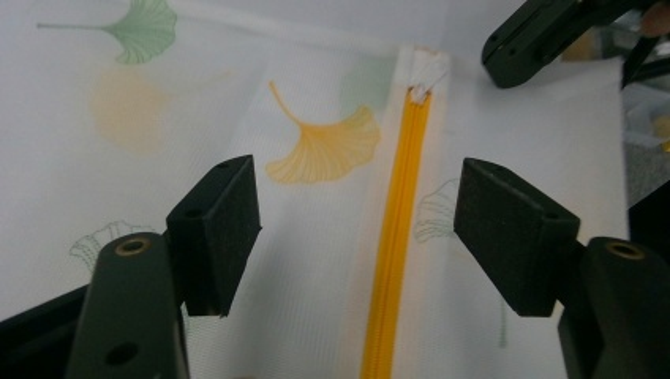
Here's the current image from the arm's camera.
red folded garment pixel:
not in view
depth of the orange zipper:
5.2 inches
